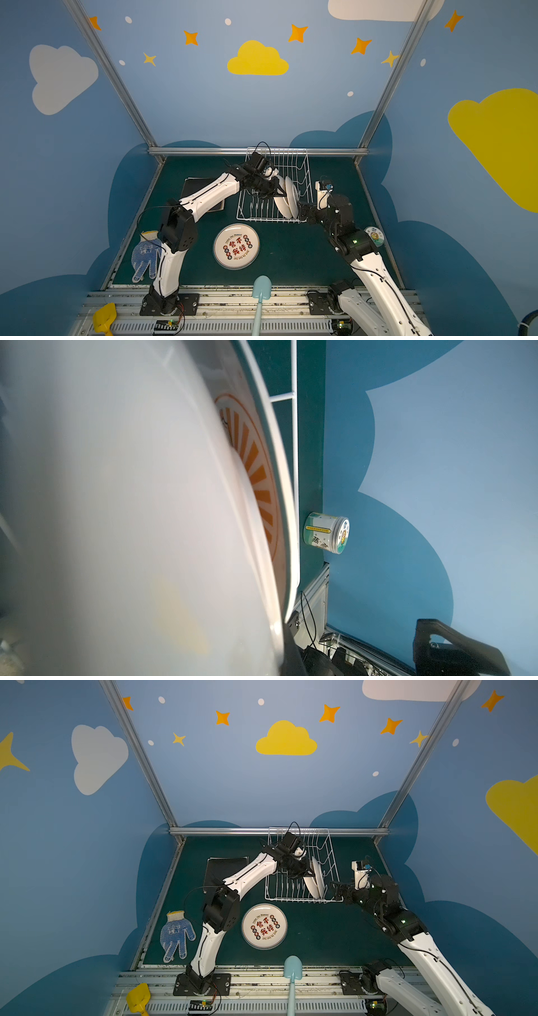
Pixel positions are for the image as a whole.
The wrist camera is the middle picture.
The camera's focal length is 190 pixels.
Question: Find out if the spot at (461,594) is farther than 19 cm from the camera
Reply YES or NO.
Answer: YES

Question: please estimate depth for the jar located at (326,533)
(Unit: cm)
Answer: About 44 cm

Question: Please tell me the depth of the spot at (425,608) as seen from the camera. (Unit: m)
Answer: About 0.52 m

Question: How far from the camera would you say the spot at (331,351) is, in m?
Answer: About 0.43 m

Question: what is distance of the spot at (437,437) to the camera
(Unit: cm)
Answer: About 38 cm

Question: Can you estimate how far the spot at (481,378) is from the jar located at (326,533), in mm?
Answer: About 361 mm

